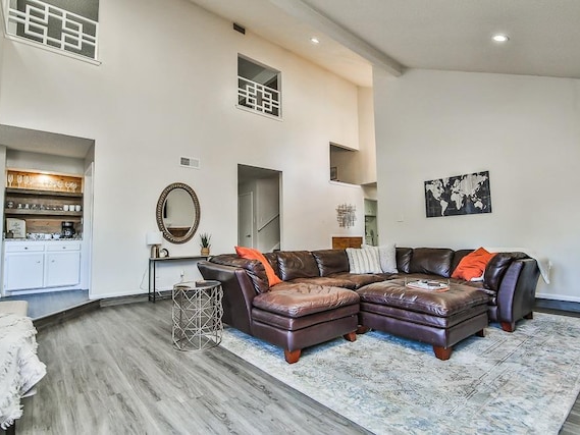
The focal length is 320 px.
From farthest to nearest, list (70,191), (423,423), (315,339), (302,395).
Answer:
1. (70,191)
2. (315,339)
3. (302,395)
4. (423,423)

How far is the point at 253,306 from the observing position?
9.96ft

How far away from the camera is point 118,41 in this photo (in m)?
5.03

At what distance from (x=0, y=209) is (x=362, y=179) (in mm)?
7675

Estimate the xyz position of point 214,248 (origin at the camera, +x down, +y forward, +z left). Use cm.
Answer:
(57, 604, 142)

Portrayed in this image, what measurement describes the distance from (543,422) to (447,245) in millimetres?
3980

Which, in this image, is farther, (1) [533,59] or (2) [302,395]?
(1) [533,59]

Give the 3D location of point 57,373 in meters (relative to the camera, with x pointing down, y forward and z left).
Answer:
(1.19, 2.43, 1.77)

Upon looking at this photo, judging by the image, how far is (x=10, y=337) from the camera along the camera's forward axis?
1.55 meters

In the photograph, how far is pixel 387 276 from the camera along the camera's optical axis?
4.41m

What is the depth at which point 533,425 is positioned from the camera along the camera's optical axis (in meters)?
1.75

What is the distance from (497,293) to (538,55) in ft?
9.50

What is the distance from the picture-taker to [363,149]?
896cm

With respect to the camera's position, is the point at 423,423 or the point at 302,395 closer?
the point at 423,423

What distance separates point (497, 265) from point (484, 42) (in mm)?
2735

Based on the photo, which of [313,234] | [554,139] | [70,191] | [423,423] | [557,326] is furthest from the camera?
[313,234]

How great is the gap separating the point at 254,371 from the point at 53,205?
537 centimetres

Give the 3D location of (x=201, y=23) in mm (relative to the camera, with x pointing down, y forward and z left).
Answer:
(-3617, 5997, 1659)

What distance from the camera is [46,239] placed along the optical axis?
5.21 meters

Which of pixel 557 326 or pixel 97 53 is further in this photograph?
pixel 97 53

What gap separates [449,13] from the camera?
11.8ft

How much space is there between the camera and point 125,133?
16.5 feet

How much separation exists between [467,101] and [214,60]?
15.0ft
